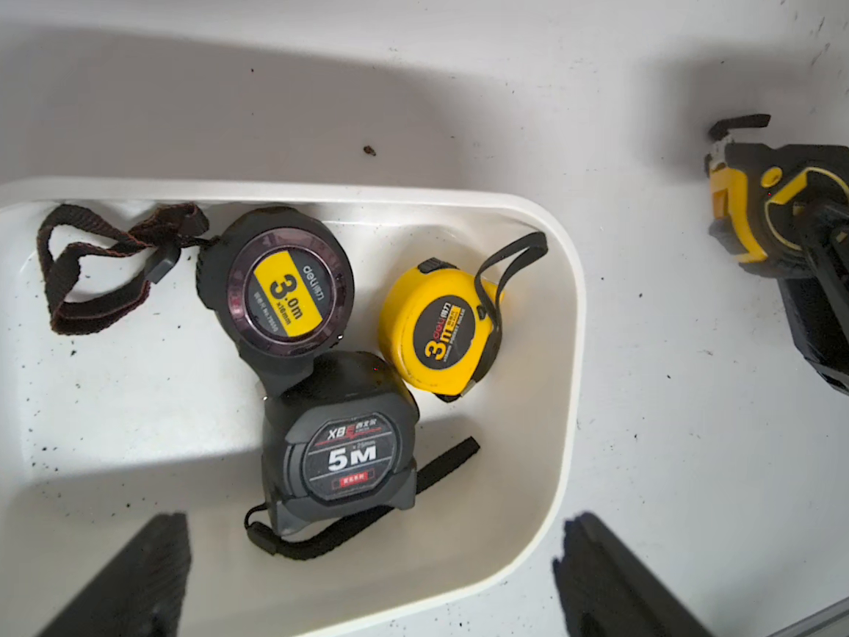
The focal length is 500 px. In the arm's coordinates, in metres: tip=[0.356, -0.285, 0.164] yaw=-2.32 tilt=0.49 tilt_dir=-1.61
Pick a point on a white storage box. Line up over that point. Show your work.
White storage box: pixel (21, 401)
Spot straight below the gripper: (271, 346)
Offset right in the picture ≈ -0.095 m
Offset up in the picture ≈ -0.023 m
Picture right, in the arm's axes = (cos(yaw), sin(yaw)) = (cos(-2.32), sin(-2.32)) = (-0.681, -0.732)
Picture up, in the arm's axes = (-sin(yaw), cos(yaw)) = (0.732, -0.681)
Move = offset right × picture right + offset up × picture up = -0.095 × (-0.681, -0.732) + (-0.023) × (0.732, -0.681) = (0.048, 0.085) m
Goal = tip + move = (0.356, -0.285) + (0.048, 0.085) = (0.404, -0.200) m
Length of the move = √(0.048² + 0.085²) = 0.098 m
Lined up to begin with (within 0.02 m)? 0.098 ≥ 0.02, so no
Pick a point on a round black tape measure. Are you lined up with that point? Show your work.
Round black tape measure: pixel (278, 295)
Spot straight below the gripper: (271, 346)
Offset right in the picture ≈ 0.004 m
Offset up in the picture ≈ 0.019 m
Picture right, in the arm's axes = (cos(yaw), sin(yaw)) = (cos(-2.32), sin(-2.32)) = (-0.681, -0.732)
Picture up, in the arm's axes = (-sin(yaw), cos(yaw)) = (0.732, -0.681)
Move = offset right × picture right + offset up × picture up = 0.004 × (-0.681, -0.732) + 0.019 × (0.732, -0.681) = (0.011, -0.016) m
Goal = tip + move = (0.356, -0.285) + (0.011, -0.016) = (0.367, -0.301) m
Length of the move = √(0.011² + (-0.016)²) = 0.019 m
Lined up (within 0.02 m)? 0.019 < 0.02, so yes
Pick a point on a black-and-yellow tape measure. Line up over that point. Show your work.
Black-and-yellow tape measure: pixel (761, 203)
Spot straight below the gripper: (271, 346)
Offset right in the picture ≈ 0.242 m
Offset up in the picture ≈ 0.049 m
Picture right, in the arm's axes = (cos(yaw), sin(yaw)) = (cos(-2.32), sin(-2.32)) = (-0.681, -0.732)
Picture up, in the arm's axes = (-sin(yaw), cos(yaw)) = (0.732, -0.681)
Move = offset right × picture right + offset up × picture up = 0.242 × (-0.681, -0.732) + 0.049 × (0.732, -0.681) = (-0.129, -0.211) m
Goal = tip + move = (0.356, -0.285) + (-0.129, -0.211) = (0.227, -0.496) m
Length of the move = √((-0.129)² + (-0.211)²) = 0.247 m
Lined up to begin with (within 0.02 m)? 0.247 ≥ 0.02, so no
